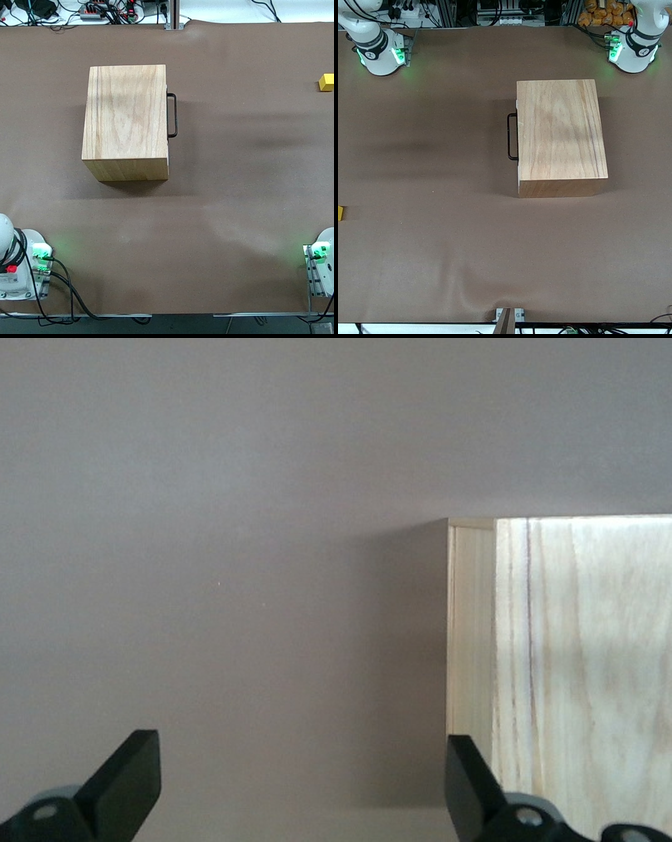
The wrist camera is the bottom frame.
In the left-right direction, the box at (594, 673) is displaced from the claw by 25 cm to the right.
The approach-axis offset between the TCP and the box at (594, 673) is 28 cm.
